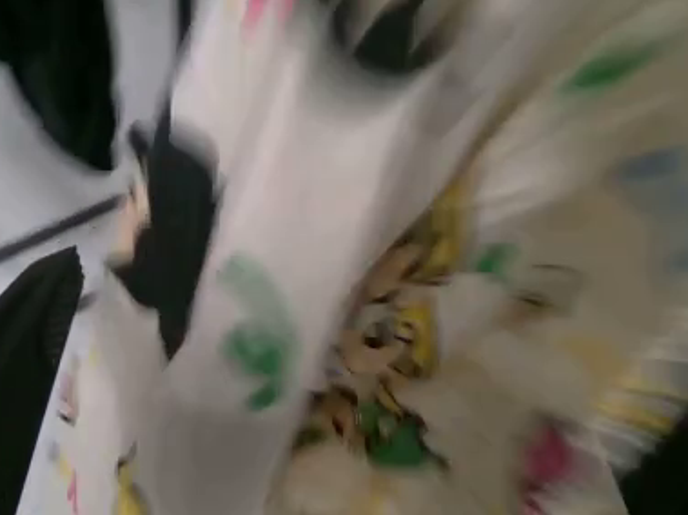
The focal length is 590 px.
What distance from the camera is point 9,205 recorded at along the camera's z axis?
911 mm

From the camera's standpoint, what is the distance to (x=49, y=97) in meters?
0.581

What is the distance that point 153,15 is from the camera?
1211 millimetres

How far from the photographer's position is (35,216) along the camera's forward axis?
2.990 feet

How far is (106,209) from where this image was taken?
946 millimetres

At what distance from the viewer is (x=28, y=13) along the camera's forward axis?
19.75 inches

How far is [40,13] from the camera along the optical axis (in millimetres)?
500

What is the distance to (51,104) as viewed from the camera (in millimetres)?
587

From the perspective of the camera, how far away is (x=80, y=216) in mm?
930
